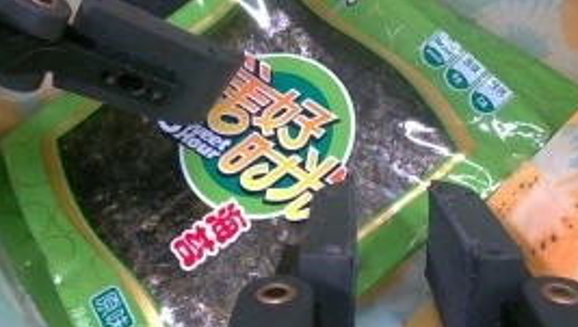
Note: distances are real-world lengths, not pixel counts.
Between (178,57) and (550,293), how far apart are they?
0.094 m

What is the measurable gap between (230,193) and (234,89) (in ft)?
0.107

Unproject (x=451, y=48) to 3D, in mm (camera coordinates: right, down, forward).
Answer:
(45, -32, 127)

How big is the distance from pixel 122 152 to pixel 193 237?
36mm

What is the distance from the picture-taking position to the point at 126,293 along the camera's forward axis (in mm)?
124

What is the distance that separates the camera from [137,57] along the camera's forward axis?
11.4 centimetres

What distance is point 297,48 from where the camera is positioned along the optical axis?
5.64 inches

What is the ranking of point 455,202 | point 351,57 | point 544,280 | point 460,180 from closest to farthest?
point 544,280, point 455,202, point 460,180, point 351,57

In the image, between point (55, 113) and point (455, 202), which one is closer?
point (455, 202)

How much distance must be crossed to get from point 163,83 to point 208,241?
0.134 feet

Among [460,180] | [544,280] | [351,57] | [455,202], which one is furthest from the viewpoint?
[351,57]

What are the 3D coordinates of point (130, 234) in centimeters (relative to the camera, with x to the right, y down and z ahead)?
(-4.2, 1.9, 13.2)

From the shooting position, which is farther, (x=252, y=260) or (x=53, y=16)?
(x=252, y=260)

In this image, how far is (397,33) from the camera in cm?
13.4

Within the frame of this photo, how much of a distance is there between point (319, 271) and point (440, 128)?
64 mm

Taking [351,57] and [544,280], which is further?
[351,57]

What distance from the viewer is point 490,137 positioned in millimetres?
114

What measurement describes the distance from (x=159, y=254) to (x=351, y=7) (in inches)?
3.52

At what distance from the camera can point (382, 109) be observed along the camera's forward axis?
0.128 m

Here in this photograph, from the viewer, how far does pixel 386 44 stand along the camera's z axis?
0.442 feet

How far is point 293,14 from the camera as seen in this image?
148 millimetres

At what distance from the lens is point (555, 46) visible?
13.9cm

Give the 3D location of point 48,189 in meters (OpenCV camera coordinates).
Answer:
(-0.068, 0.008, 0.145)
